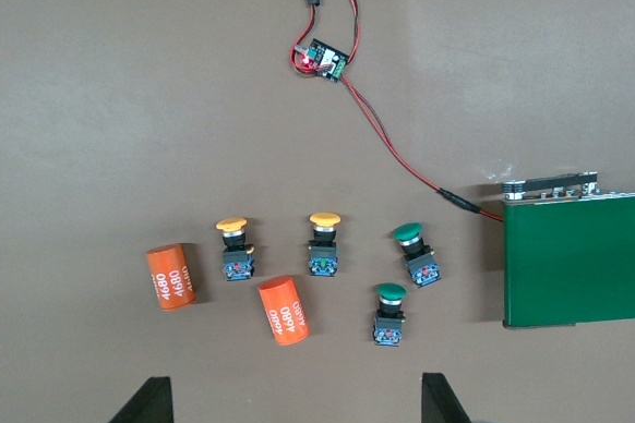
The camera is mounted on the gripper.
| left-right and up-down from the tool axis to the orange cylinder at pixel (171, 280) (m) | left 0.189, down 0.043 |
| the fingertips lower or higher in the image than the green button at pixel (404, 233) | lower |
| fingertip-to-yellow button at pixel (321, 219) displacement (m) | right 0.003, up 0.036, forward 0.375 |
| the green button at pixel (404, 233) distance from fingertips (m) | 0.392 |
